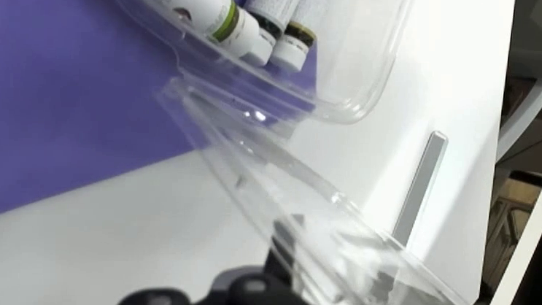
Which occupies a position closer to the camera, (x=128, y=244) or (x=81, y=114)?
(x=81, y=114)

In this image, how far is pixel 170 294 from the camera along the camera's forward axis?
4.46 inches

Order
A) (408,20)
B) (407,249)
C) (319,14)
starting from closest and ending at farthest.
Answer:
(319,14)
(408,20)
(407,249)

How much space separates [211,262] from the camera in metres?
0.327

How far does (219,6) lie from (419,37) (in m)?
0.245

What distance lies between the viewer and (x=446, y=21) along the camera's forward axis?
0.468 metres

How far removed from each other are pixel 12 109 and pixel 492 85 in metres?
0.503

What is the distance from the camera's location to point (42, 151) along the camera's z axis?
0.238 meters

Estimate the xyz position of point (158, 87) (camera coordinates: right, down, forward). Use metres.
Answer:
(-0.053, -0.031, 0.270)

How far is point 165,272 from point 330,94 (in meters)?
0.159

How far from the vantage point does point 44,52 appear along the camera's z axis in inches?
9.00

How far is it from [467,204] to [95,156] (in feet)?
1.587

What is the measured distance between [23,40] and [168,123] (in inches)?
3.00

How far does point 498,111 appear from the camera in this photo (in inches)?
24.23

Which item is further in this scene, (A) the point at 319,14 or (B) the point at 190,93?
(A) the point at 319,14

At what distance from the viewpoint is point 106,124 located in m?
0.255

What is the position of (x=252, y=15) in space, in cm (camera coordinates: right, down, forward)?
(-0.8, -6.6, 26.6)

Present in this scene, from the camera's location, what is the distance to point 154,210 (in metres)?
0.287

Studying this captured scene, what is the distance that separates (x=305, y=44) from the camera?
0.299 meters

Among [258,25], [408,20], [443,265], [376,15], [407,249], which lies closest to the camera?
[258,25]

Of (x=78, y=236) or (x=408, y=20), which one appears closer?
(x=78, y=236)

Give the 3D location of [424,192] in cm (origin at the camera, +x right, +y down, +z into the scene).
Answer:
(14.5, 3.7, 49.1)

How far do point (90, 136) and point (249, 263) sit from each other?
14.3 centimetres
